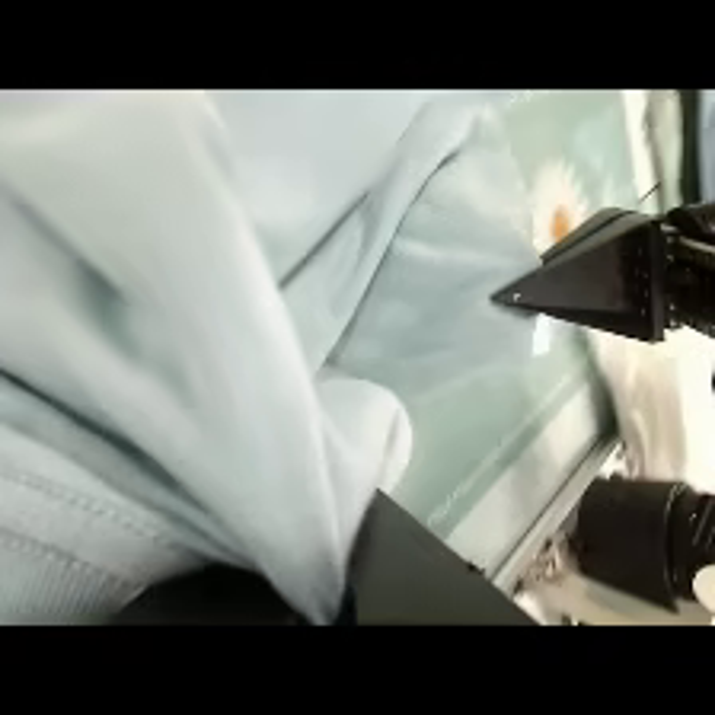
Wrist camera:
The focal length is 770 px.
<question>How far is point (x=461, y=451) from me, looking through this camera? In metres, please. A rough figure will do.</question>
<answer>0.53</answer>
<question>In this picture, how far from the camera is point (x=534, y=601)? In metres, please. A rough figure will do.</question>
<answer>0.58</answer>
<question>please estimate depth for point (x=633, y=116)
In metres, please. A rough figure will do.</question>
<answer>0.77</answer>
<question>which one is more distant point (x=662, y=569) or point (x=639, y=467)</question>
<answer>point (x=639, y=467)</answer>
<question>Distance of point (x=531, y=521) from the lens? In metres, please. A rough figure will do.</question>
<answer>0.59</answer>
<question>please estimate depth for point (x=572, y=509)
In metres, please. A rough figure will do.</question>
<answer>0.62</answer>
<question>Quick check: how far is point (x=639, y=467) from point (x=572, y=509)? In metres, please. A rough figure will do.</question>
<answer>0.12</answer>
